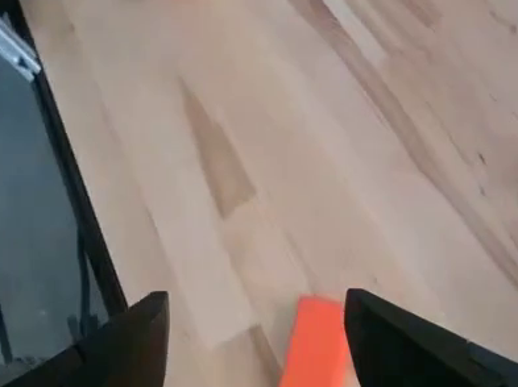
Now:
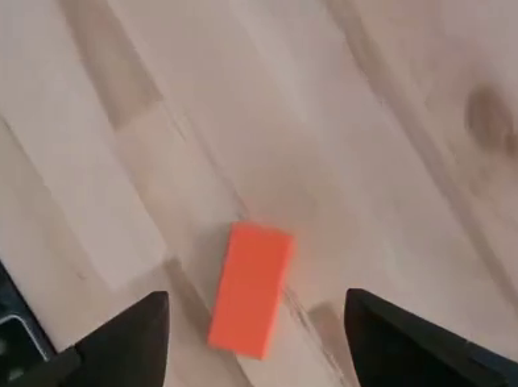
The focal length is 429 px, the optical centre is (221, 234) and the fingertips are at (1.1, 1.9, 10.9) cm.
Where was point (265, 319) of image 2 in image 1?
[327, 383]
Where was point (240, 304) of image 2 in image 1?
[305, 367]
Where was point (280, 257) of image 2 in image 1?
[341, 326]
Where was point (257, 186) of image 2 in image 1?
[327, 265]
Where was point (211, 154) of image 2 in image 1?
[291, 238]
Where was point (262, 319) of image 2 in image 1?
[325, 383]
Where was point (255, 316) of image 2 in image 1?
[317, 379]
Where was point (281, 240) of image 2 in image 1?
[341, 310]
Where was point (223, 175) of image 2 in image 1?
[300, 256]
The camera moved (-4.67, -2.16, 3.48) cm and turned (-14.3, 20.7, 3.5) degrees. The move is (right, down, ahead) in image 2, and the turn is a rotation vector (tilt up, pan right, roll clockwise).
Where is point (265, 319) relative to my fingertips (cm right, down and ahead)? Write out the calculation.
In image 1: (327, 383)
Lens distortion: small
Corrected for the turn = (327, 383) rotated by (14.3, -20.7, -3.5) degrees = (173, 266)
Parallax in x = 173 − 265 = -92 px
Pixels from centre = 173 − 221 = -48 px
Depth = (focal length × move right − pixels from centre × move ahead) / parallax = (429 × (-4.67) − (-48) × 3.48) / (-92) = (-2003.43 − (-167.04)) / (-92) = -1836.39 / (-92) = 20.0 cm
Right of the camera = (x − centre x) × depth / focal length = (265 − 221) × 20.0 / 429 = 2.1 cm
Down from the camera = (y − centre y) × depth / focal length = (319 − 234) × 20.0 / 429 = 4.0 cm
Offset = (right, down, depth) − fingertips = (2.1, 4.0, 20.0) − (1.1, 1.9, 10.9) = (1.0, 2.1, 9.1) cm
Between the fingers? no
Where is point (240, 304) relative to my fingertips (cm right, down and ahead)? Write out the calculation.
In image 1: (305, 367)
Lens distortion: small
Corrected for the turn = (305, 367) rotated by (14.3, -20.7, -3.5) degrees = (152, 254)
Parallax in x = 152 − 240 = -88 px
Pixels from centre = 152 − 221 = -69 px
Depth = (focal length × move right − pixels from centre × move ahead) / parallax = (429 × (-4.67) − (-69) × 3.48) / (-88) = (-2003.43 − (-240.12)) / (-88) = -1763.31 / (-88) = 20.0 cm
Right of the camera = (x − centre x) × depth / focal length = (240 − 221) × 20.0 / 429 = 0.9 cm
Down from the camera = (y − centre y) × depth / focal length = (304 − 234) × 20.0 / 429 = 3.3 cm
Offset = (right, down, depth) − fingertips = (0.9, 3.3, 20.0) − (1.1, 1.9, 10.9) = (-0.2, 1.4, 9.1) cm
Between the fingers? no
